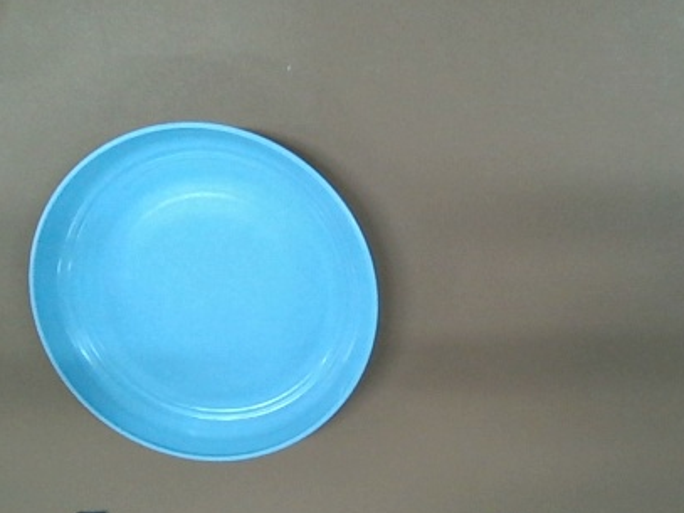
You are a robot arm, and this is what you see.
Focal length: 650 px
Can you tell if the surface at 624,325 is more than 200 millimeters away from the camera? Write 1 for yes and 0 for no.

1

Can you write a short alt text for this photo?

A blue plate with a raised rim rests on a plain brownish-grey surface.

What depth does the camera see the blue plate seen at 204,288 at? A rough figure will do.

384 millimeters

So how far is the surface at 78,204 from the blue plate seen at 204,288? A rough figure will do.

84 millimeters

When you look at this photo, can you tell me which of the two, the surface at 557,184 or the surface at 69,512, is positioned farther away from the camera that took it?

the surface at 69,512

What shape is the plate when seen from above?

The plate is round.

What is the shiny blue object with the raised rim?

It is a plate, or a shallow dish.

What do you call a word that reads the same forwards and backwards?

A palindrome

